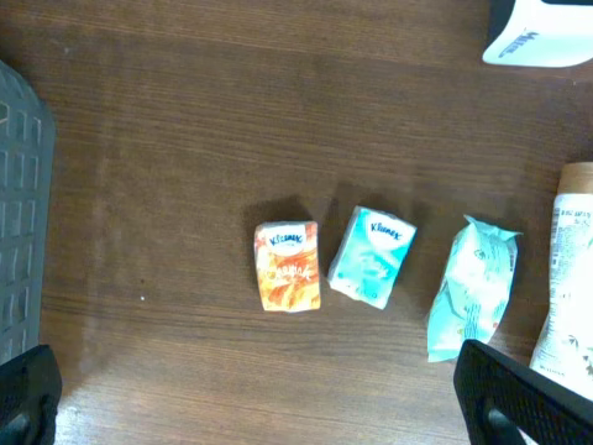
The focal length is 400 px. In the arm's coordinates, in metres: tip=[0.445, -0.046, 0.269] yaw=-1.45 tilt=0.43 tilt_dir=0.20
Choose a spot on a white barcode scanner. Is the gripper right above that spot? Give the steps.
White barcode scanner: pixel (549, 32)
Spot straight below the gripper: (271, 255)
Error right in the picture ≈ 0.210 m
Error up in the picture ≈ 0.175 m
Picture right, in the arm's axes = (cos(yaw), sin(yaw)) = (cos(-1.45), sin(-1.45)) = (0.121, -0.993)
Picture up, in the arm's axes = (-sin(yaw), cos(yaw)) = (0.993, 0.121)
Move = error right * picture right + error up * picture up = 0.210 * (0.121, -0.993) + 0.175 * (0.993, 0.121) = (0.199, -0.187) m
New position = tip + move = (0.445, -0.046) + (0.199, -0.187) = (0.644, -0.233) m
Length of the move = sqrt(0.199^2 + (-0.187)^2) = 0.273 m
Lined up (within 0.02 m)? 0.273 >= 0.02, so no
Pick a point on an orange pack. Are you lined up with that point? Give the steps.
Orange pack: pixel (285, 240)
Spot straight below the gripper: (271, 255)
Error right in the picture ≈ 0.012 m
Error up in the picture ≈ 0.013 m
Picture right, in the arm's axes = (cos(yaw), sin(yaw)) = (cos(-1.45), sin(-1.45)) = (0.121, -0.993)
Picture up, in the arm's axes = (-sin(yaw), cos(yaw)) = (0.993, 0.121)
Move = error right * picture right + error up * picture up = 0.012 * (0.121, -0.993) + 0.013 * (0.993, 0.121) = (0.014, -0.010) m
New position = tip + move = (0.445, -0.046) + (0.014, -0.010) = (0.459, -0.056) m
Length of the move = sqrt(0.014^2 + (-0.010)^2) = 0.017 m
Lined up (within 0.02 m)? 0.017 < 0.02, so yes
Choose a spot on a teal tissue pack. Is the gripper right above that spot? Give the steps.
Teal tissue pack: pixel (378, 235)
Spot straight below the gripper: (271, 255)
Error right in the picture ≈ 0.090 m
Error up in the picture ≈ 0.018 m
Picture right, in the arm's axes = (cos(yaw), sin(yaw)) = (cos(-1.45), sin(-1.45)) = (0.121, -0.993)
Picture up, in the arm's axes = (-sin(yaw), cos(yaw)) = (0.993, 0.121)
Move = error right * picture right + error up * picture up = 0.090 * (0.121, -0.993) + 0.018 * (0.993, 0.121) = (0.029, -0.087) m
New position = tip + move = (0.445, -0.046) + (0.029, -0.087) = (0.474, -0.133) m
Length of the move = sqrt(0.029^2 + (-0.087)^2) = 0.092 m
Lined up (within 0.02 m)? 0.092 >= 0.02, so no
